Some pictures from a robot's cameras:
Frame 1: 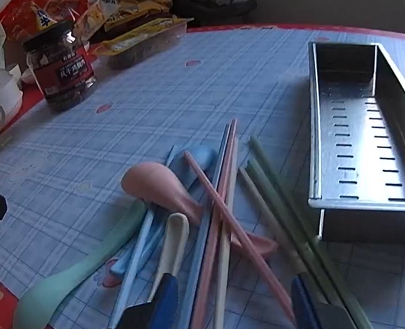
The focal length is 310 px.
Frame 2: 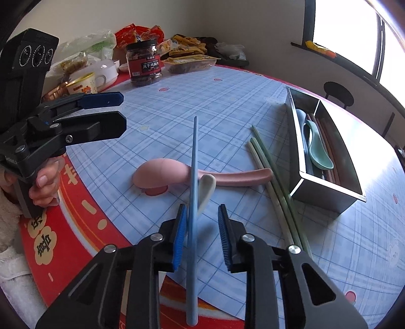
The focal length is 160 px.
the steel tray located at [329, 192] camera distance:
114 mm.
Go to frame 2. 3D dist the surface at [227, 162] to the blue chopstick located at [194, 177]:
54 mm.
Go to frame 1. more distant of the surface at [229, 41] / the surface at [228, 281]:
The surface at [229, 41].
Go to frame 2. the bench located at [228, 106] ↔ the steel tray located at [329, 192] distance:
229 mm.
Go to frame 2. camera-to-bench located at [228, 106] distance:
278 mm.
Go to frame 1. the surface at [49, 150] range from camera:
382 mm.
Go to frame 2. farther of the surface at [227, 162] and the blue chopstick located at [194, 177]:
The surface at [227, 162].
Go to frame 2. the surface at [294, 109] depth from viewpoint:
203 mm.
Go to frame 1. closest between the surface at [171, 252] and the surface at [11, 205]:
The surface at [171, 252].
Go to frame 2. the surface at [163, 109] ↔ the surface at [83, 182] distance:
191 mm.
